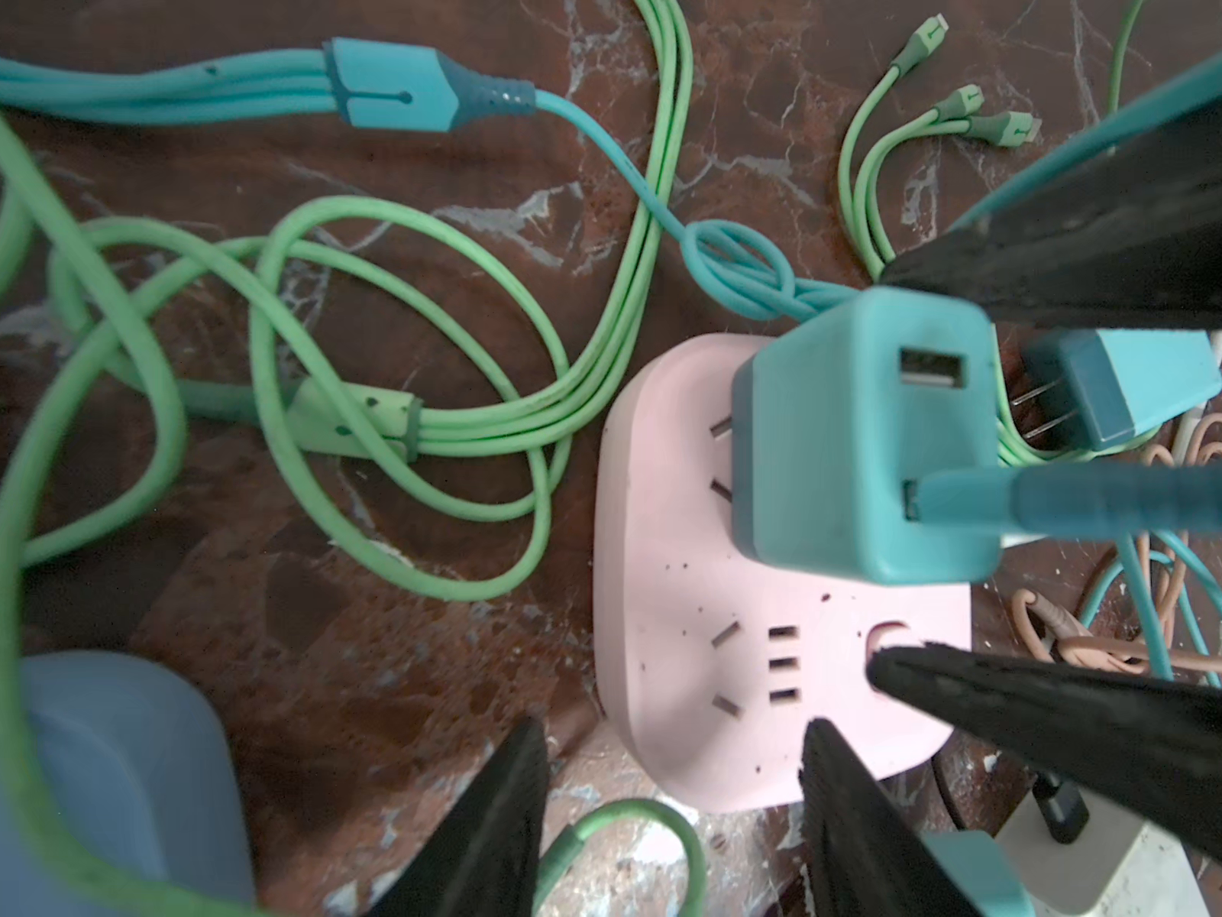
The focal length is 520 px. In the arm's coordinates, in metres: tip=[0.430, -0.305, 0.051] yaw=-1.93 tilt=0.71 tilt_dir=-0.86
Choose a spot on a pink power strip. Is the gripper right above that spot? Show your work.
Pink power strip: at (732, 644)
Spot straight below the gripper: (653, 736)
Error right in the picture ≈ 0.018 m
Error up in the picture ≈ 0.015 m
Picture right, in the arm's axes = (cos(yaw), sin(yaw)) = (cos(-1.93), sin(-1.93)) = (-0.352, -0.936)
Picture up, in the arm's axes = (-sin(yaw), cos(yaw)) = (0.936, -0.352)
Move = error right × picture right + error up × picture up = 0.018 × (-0.352, -0.936) + 0.015 × (0.936, -0.352) = (0.008, -0.022) m
Target = tip + move = (0.430, -0.305) + (0.008, -0.022) = (0.438, -0.327) m
Distance to move = √(0.008² + (-0.022)²) = 0.023 m
Lined up (within 0.02 m)? 0.023 ≥ 0.02, so no
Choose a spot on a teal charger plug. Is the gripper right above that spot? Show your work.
Teal charger plug: at (864, 403)
Spot straight below the gripper: (653, 736)
Error right in the picture ≈ 0.013 m
Error up in the picture ≈ 0.054 m
Picture right, in the arm's axes = (cos(yaw), sin(yaw)) = (cos(-1.93), sin(-1.93)) = (-0.352, -0.936)
Picture up, in the arm's axes = (-sin(yaw), cos(yaw)) = (0.936, -0.352)
Move = error right × picture right + error up × picture up = 0.013 × (-0.352, -0.936) + 0.054 × (0.936, -0.352) = (0.046, -0.031) m
Target = tip + move = (0.430, -0.305) + (0.046, -0.031) = (0.476, -0.336) m
Distance to move = √(0.046² + (-0.031)²) = 0.055 m
Lined up (within 0.02 m)? 0.055 ≥ 0.02, so no
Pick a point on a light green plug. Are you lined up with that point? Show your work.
Light green plug: at (1007, 128)
Spot straight below the gripper: (653, 736)
Error right in the picture ≈ 0.150 m
Error up in the picture ≈ 0.183 m
Picture right, in the arm's axes = (cos(yaw), sin(yaw)) = (cos(-1.93), sin(-1.93)) = (-0.352, -0.936)
Picture up, in the arm's axes = (-sin(yaw), cos(yaw)) = (0.936, -0.352)
Move = error right × picture right + error up × picture up = 0.150 × (-0.352, -0.936) + 0.183 × (0.936, -0.352) = (0.118, -0.205) m
Target = tip + move = (0.430, -0.305) + (0.118, -0.205) = (0.548, -0.510) m
Distance to move = √(0.118² + (-0.205)²) = 0.237 m
Lined up (within 0.02 m)? 0.237 ≥ 0.02, so no
